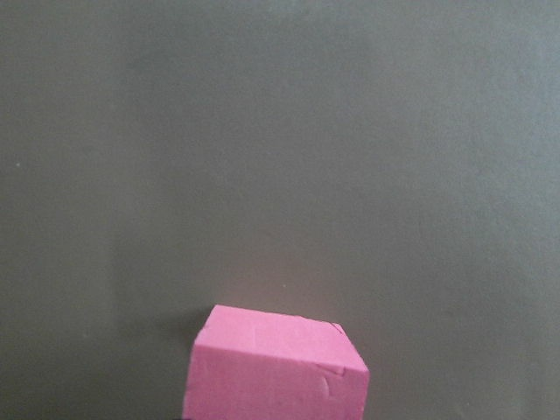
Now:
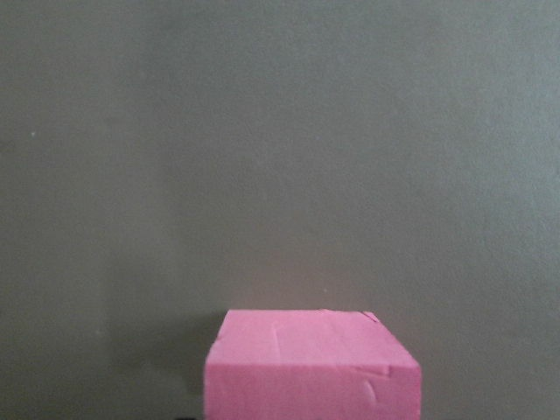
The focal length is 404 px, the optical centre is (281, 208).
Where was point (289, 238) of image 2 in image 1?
[249, 242]
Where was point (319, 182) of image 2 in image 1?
[273, 192]
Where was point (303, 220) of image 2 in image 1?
[261, 226]
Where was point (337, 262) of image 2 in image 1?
[293, 260]
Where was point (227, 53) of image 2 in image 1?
[185, 84]
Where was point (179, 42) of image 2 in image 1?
[143, 77]
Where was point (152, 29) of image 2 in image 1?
[119, 67]
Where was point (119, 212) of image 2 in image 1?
[98, 229]
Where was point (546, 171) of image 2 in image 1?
[470, 170]
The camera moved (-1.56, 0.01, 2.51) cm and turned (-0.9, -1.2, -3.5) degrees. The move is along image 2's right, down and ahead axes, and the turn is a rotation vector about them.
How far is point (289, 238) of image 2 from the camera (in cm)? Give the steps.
In image 1: (249, 242)
Lens distortion: small
Corrected for the turn = (249, 242) rotated by (0.9, 1.2, 3.5) degrees = (256, 234)
Disparity in x = 256 - 289 = -33 px
Pixels from centre = 256 - 281 = -25 px
Depth = (focal length * move right - pixels from centre * move ahead) / disparity = (404 * (-1.56) - (-25) * 2.51) / (-33) = (-630.24 - (-62.75)) / (-33) = -567.49 / (-33) = 17.2 cm
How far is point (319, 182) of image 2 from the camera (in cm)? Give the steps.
In image 1: (273, 192)
Lens distortion: small
Corrected for the turn = (273, 192) rotated by (0.9, 1.2, 3.5) degrees = (283, 185)
Disparity in x = 283 - 319 = -36 px
Pixels from centre = 283 - 281 = 2 px
Depth = (focal length * move right - pixels from centre * move ahead) / disparity = (404 * (-1.56) - 2 * 2.51) / (-36) = (-630.24 - 5.02) / (-36) = -635.26 / (-36) = 17.6 cm
